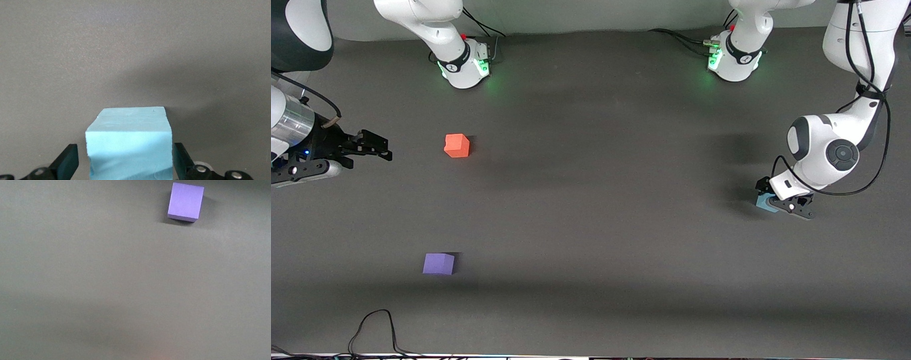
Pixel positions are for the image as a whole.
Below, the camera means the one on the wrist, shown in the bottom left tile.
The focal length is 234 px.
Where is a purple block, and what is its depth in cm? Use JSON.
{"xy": [186, 201], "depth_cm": 46.3}
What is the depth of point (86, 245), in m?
0.540
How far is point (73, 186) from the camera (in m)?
0.516
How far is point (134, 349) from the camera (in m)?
0.584
